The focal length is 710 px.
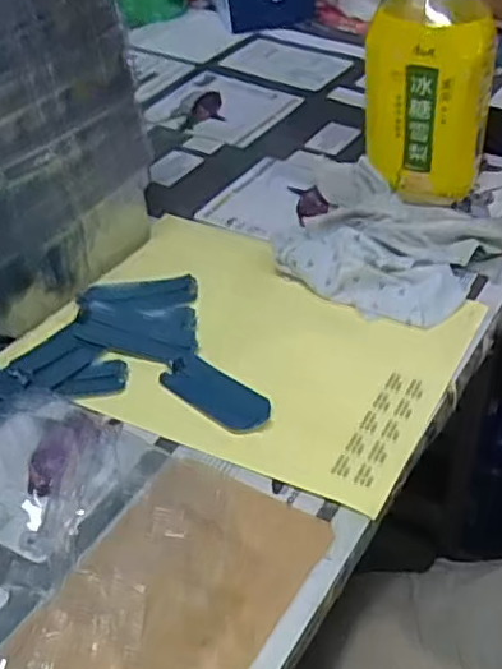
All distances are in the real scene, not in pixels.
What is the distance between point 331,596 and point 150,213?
392 mm

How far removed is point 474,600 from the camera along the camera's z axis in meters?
0.496

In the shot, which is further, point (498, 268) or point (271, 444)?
point (498, 268)

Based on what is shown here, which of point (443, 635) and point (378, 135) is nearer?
point (443, 635)

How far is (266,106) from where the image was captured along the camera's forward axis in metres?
0.780

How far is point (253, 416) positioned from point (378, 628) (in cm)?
19.4

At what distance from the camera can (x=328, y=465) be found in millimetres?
416

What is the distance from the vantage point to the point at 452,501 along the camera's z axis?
42.71 inches

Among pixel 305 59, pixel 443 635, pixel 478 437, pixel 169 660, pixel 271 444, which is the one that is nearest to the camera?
pixel 169 660

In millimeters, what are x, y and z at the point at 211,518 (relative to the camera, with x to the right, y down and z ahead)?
(-21, 105, 400)

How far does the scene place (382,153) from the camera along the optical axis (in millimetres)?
608

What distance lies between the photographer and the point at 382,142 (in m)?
0.603

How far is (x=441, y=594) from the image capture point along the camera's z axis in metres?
0.505

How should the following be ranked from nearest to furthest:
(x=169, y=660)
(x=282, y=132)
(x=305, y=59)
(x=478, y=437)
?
(x=169, y=660) → (x=282, y=132) → (x=305, y=59) → (x=478, y=437)

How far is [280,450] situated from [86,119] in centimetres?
25.7

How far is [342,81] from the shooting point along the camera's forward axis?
2.722 feet

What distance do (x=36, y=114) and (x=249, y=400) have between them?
0.710 feet

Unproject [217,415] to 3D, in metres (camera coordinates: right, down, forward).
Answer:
(-0.019, 0.053, 0.459)

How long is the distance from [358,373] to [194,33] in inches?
24.23

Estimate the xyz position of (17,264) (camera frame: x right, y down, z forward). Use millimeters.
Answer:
(-150, -43, 511)

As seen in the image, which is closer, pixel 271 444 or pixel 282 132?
pixel 271 444

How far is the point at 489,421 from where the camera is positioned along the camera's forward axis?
3.404 feet

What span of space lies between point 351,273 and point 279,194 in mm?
166
